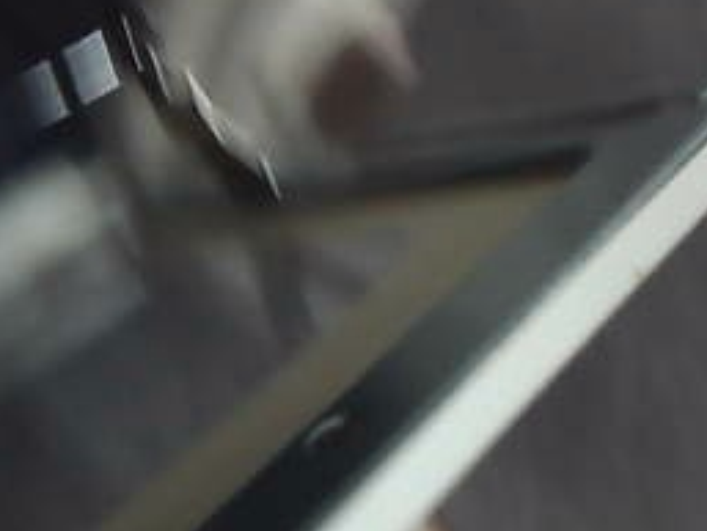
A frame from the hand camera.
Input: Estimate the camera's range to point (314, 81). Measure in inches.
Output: The camera is 11.0 in from point (314, 81).
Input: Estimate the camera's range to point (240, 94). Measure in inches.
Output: The camera is 10.9 in from point (240, 94).
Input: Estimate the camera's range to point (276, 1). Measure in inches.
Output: The camera is 9.8 in from point (276, 1).
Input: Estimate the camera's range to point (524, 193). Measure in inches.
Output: The camera is 6.6 in from point (524, 193).
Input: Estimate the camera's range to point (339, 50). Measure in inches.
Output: The camera is 10.7 in from point (339, 50).
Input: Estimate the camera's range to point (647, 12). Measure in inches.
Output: The camera is 17.8 in from point (647, 12).
